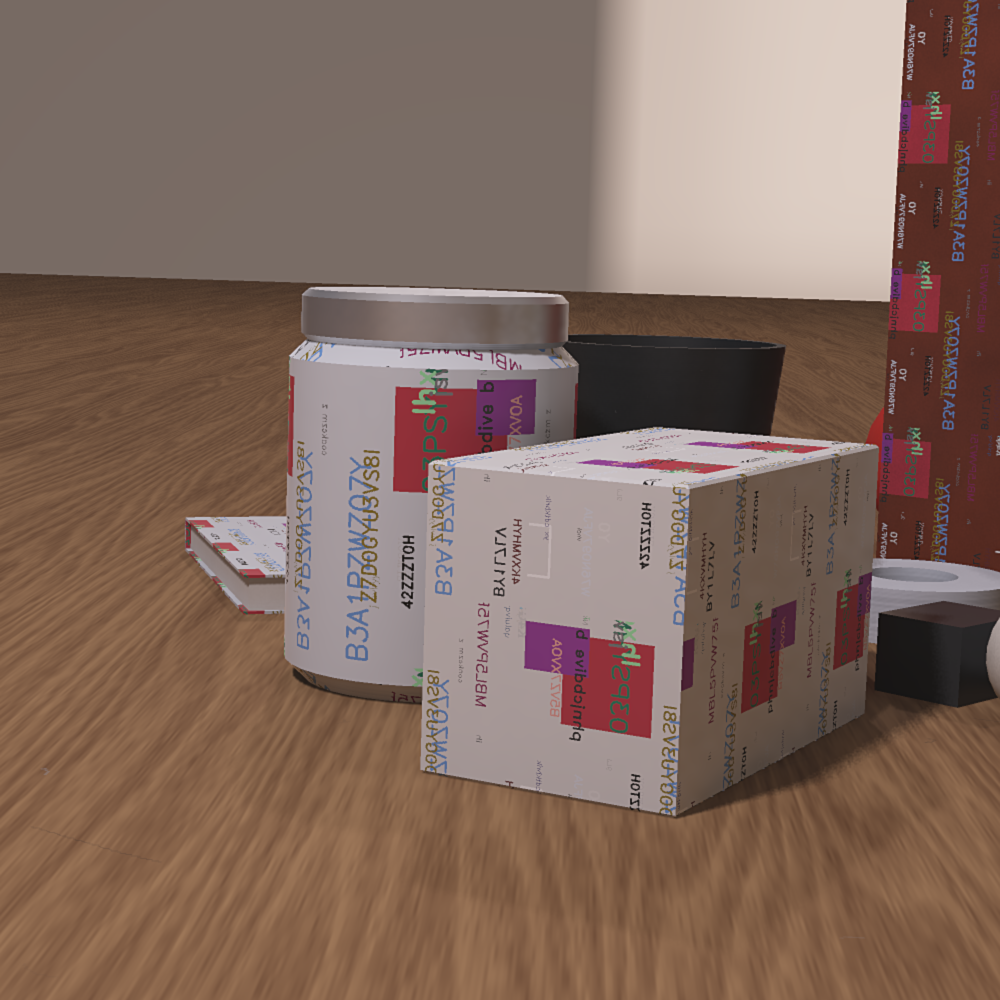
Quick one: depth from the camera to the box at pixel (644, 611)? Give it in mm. About 474mm.
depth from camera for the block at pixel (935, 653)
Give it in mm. About 604mm.
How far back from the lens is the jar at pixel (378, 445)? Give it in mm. About 572mm.
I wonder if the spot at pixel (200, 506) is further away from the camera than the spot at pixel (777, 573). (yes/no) Yes.
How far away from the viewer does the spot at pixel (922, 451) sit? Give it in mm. About 833mm.
